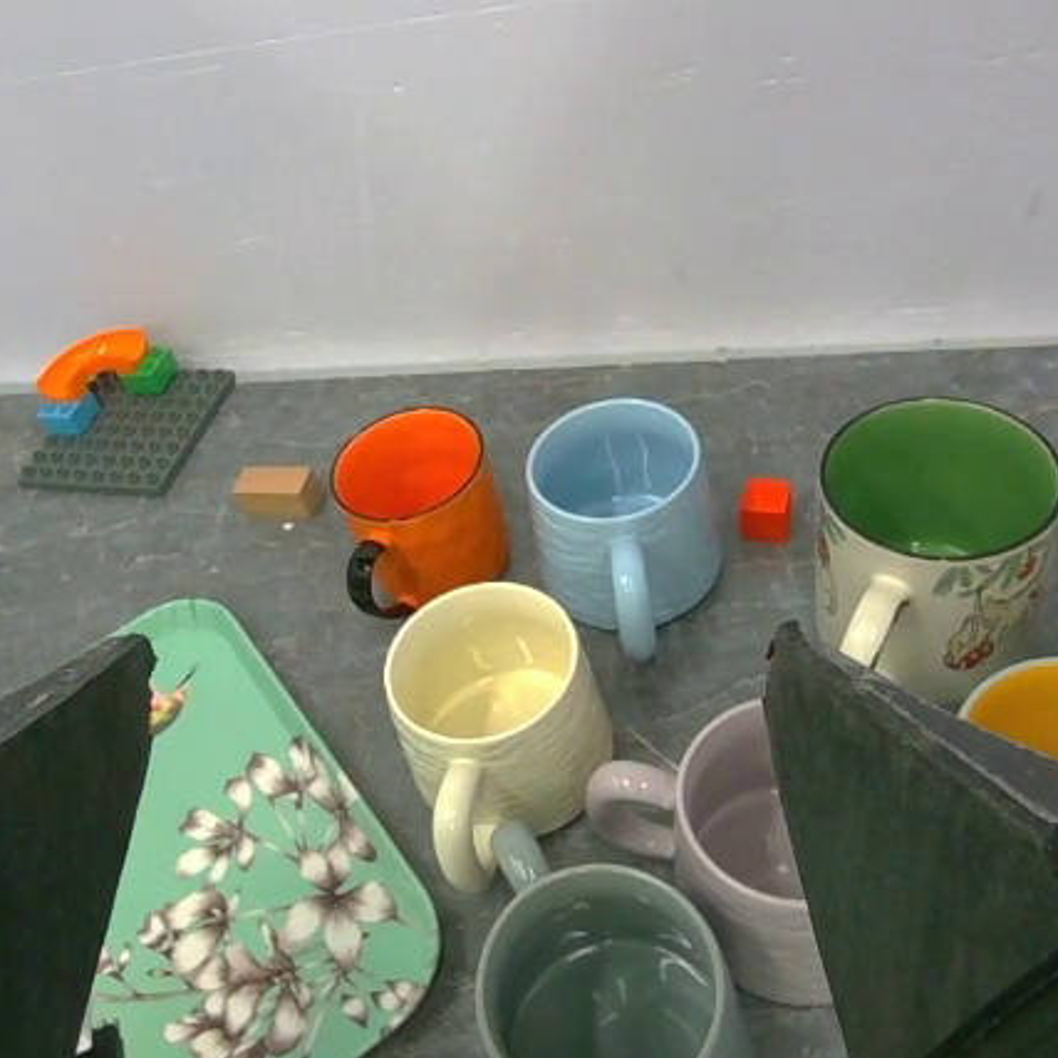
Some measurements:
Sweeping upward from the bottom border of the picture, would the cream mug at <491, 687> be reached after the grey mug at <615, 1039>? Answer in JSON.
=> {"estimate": "yes"}
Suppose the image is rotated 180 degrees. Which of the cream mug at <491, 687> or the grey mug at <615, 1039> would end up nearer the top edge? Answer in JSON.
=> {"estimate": "the grey mug"}
